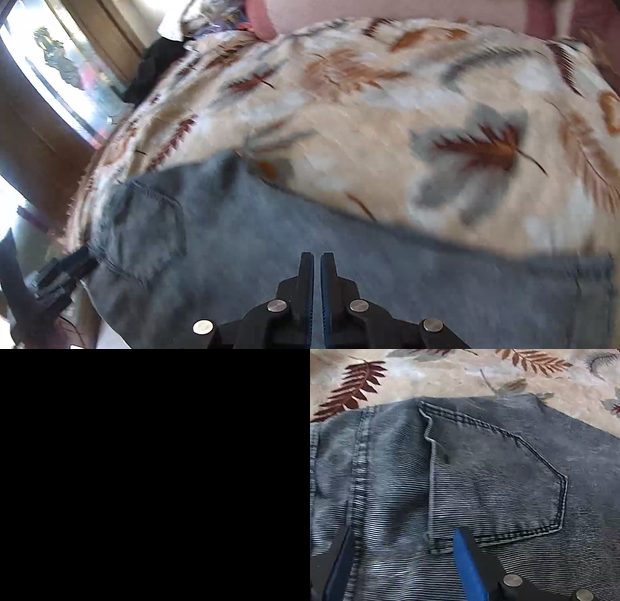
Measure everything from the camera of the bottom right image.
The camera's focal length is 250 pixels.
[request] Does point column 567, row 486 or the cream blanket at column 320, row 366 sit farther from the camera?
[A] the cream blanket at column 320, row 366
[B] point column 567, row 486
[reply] A
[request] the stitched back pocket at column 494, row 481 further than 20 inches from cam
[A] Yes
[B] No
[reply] B
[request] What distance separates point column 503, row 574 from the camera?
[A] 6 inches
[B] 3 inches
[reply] B
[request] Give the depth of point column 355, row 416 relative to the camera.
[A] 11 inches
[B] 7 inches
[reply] B
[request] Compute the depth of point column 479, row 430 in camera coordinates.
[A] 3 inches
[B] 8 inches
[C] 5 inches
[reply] B
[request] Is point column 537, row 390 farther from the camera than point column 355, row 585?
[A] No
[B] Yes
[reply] B
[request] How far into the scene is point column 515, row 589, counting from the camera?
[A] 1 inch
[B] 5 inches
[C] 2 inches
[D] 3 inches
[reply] D
